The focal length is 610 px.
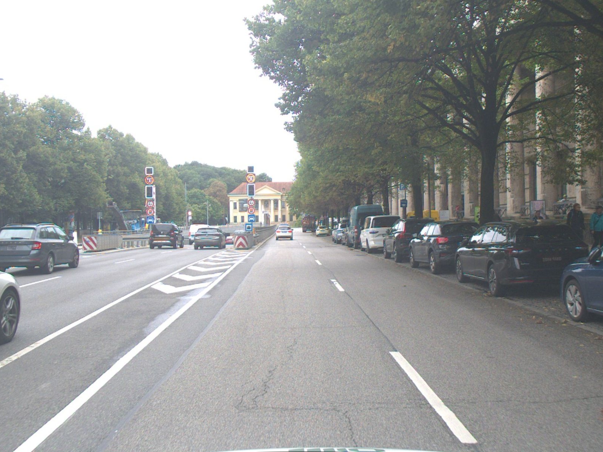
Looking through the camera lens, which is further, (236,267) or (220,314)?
(236,267)

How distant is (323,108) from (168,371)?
1508cm

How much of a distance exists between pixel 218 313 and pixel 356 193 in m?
54.2

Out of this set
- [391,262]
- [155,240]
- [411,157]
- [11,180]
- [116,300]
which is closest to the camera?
[116,300]

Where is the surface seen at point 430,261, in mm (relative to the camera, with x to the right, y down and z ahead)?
(3970, 1046, 18697)

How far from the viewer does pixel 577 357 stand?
7052 mm

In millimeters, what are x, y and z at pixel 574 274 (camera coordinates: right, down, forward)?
(4185, 701, 9328)

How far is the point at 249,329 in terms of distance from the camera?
8.96m

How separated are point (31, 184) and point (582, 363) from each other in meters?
73.1

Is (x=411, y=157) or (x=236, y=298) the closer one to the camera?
(x=236, y=298)

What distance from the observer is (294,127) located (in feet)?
69.2

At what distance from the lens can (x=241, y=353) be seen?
7287 mm

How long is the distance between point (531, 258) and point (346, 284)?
5.15m

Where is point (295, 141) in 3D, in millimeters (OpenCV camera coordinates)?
(-205, -2890, 21786)

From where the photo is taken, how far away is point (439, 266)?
59.0ft

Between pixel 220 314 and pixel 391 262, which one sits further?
pixel 391 262

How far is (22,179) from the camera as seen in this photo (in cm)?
6585

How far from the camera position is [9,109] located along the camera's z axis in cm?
6668

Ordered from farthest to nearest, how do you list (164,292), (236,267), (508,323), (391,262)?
(391,262) → (236,267) → (164,292) → (508,323)

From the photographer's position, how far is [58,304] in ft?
39.2

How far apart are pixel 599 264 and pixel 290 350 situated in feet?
15.2

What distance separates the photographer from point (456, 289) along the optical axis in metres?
14.3

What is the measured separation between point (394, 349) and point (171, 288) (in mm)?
8492
